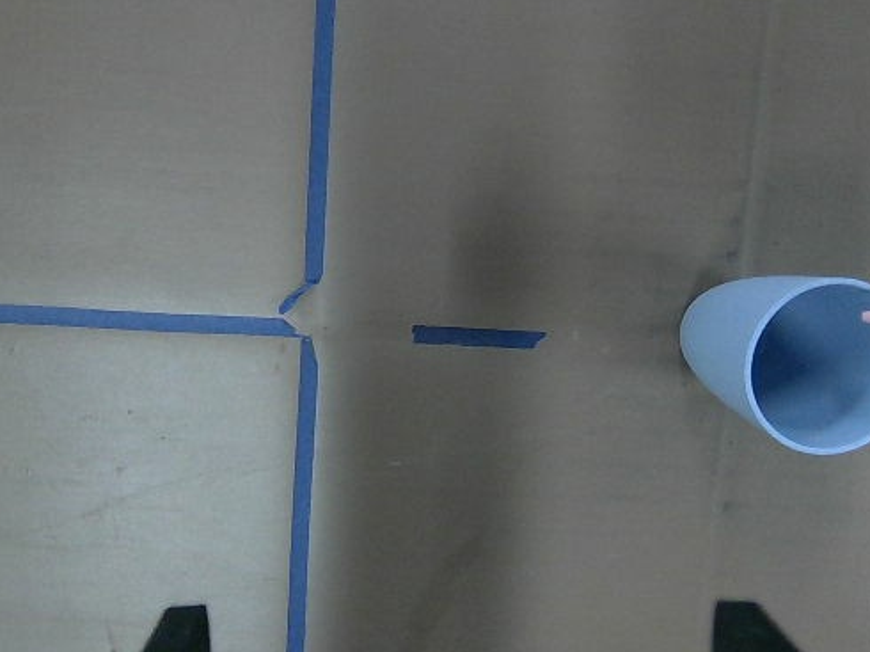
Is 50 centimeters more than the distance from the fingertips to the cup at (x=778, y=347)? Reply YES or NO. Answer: YES
